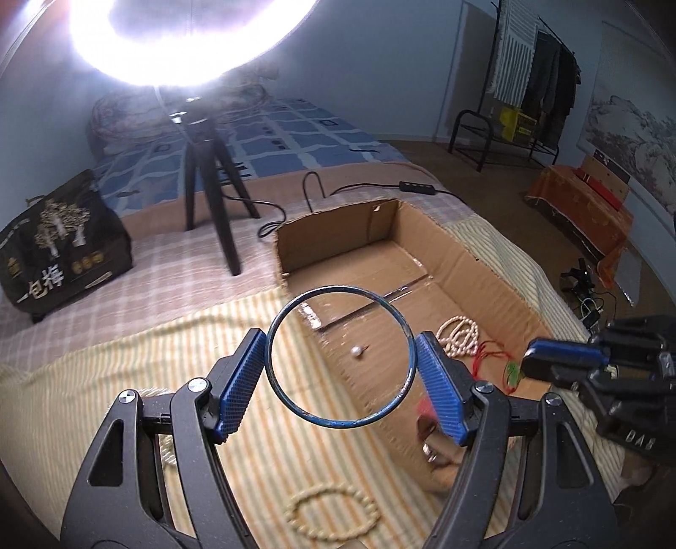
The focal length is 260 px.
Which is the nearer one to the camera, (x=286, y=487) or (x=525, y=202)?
(x=286, y=487)

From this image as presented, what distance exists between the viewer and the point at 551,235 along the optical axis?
108.2 cm

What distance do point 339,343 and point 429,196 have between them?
341 millimetres

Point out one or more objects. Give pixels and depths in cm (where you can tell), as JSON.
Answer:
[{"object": "cardboard box", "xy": [470, 283], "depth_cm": 24.8}, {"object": "bead necklace", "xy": [459, 338]}, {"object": "thin blue bangle", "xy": [340, 357]}, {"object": "bead bracelet", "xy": [331, 516]}]

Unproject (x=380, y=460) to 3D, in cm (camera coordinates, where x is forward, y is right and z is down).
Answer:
(15.7, 3.2, 14.7)

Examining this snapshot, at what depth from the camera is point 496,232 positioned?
37.2cm

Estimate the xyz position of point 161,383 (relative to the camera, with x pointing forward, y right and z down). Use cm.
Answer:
(17.6, -15.9, 10.4)

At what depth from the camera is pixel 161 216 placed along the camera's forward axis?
1.142ft

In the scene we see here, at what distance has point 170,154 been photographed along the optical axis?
0.58m

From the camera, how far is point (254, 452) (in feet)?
0.50

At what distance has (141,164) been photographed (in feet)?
1.79

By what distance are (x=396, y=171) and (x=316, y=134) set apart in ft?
1.11

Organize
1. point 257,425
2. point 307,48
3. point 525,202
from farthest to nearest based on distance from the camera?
point 525,202 → point 307,48 → point 257,425

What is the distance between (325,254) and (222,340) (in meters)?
0.14

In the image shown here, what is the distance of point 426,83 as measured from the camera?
1.47 metres

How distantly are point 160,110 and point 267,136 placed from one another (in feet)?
1.52

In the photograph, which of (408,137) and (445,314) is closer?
(445,314)

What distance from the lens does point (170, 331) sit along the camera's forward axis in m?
0.21
